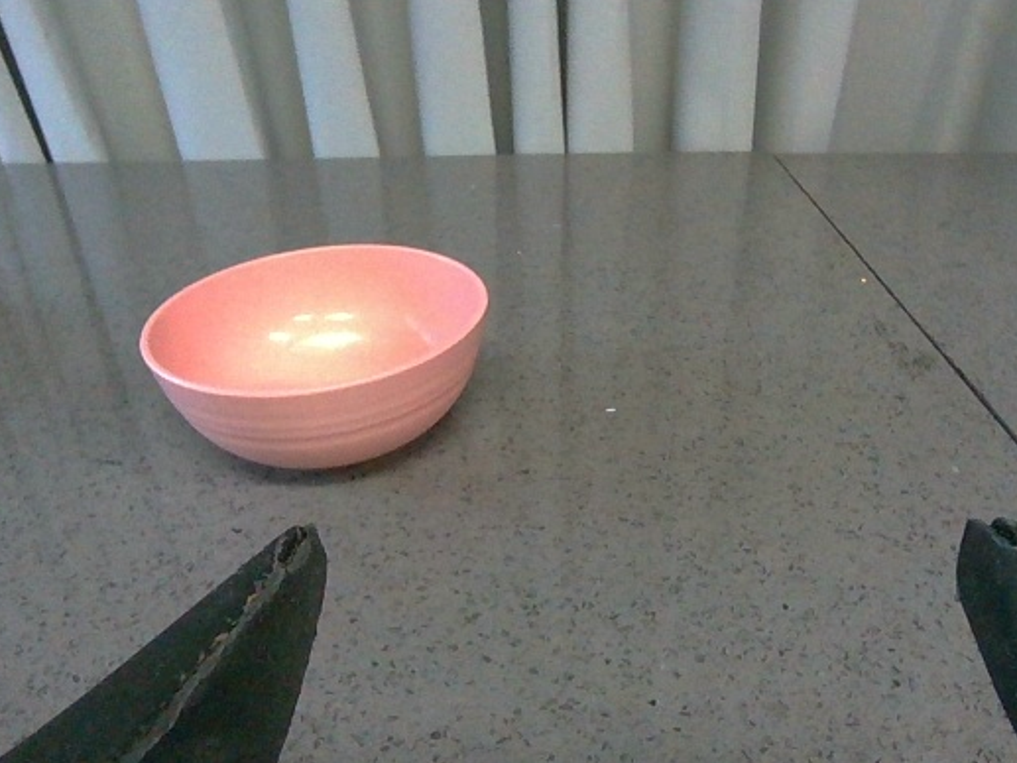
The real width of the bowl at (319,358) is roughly 0.117 m.
